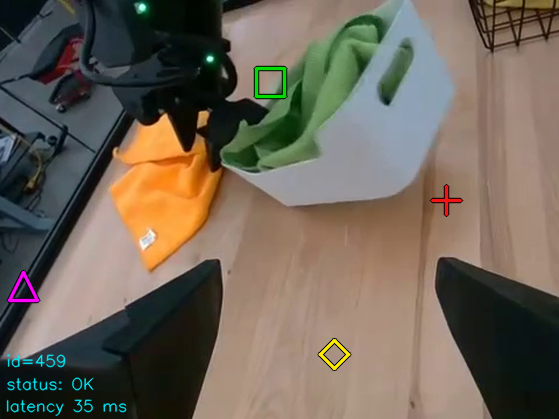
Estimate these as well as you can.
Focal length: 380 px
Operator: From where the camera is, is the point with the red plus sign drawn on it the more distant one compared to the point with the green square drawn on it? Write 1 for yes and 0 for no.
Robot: 0
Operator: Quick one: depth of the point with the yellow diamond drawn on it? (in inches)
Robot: Roughly 12.2 inches from the viewpoint.
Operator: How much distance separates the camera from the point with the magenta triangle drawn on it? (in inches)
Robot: Approximately 20.0 inches.
